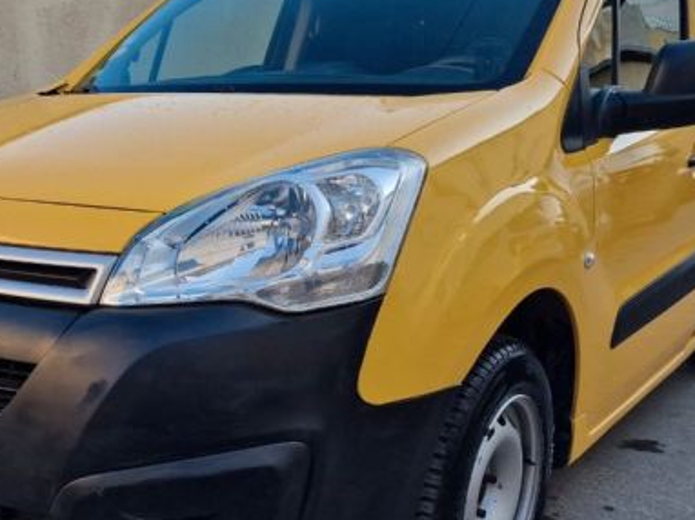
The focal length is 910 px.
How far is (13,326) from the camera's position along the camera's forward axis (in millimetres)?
1447

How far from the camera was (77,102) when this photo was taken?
2.34 meters

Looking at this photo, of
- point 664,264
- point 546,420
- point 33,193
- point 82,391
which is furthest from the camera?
point 664,264

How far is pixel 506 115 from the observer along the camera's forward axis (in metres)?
1.91

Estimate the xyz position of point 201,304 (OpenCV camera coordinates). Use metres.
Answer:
(-0.24, 0.07, 1.45)

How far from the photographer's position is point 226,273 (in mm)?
1486

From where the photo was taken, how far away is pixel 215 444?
4.62 feet

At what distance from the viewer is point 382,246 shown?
155 cm

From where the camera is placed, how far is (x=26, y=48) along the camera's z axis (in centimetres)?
511

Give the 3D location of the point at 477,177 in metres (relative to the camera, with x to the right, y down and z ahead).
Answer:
(0.24, -0.15, 1.76)

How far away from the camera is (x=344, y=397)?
1.49 metres

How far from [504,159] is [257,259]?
2.00 ft

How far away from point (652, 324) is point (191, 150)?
5.23 ft

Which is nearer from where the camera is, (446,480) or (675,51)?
(446,480)

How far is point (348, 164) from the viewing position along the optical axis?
1.63 m

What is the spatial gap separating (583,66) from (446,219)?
2.58ft

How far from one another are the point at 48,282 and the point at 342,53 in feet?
3.83

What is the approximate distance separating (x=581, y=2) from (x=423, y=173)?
90cm

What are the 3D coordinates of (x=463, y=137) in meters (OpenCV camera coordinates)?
(0.22, -0.23, 1.77)

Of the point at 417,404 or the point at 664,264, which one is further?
the point at 664,264

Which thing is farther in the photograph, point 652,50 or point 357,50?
point 652,50

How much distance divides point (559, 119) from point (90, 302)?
115 cm

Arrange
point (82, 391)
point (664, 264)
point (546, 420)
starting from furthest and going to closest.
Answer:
point (664, 264) → point (546, 420) → point (82, 391)
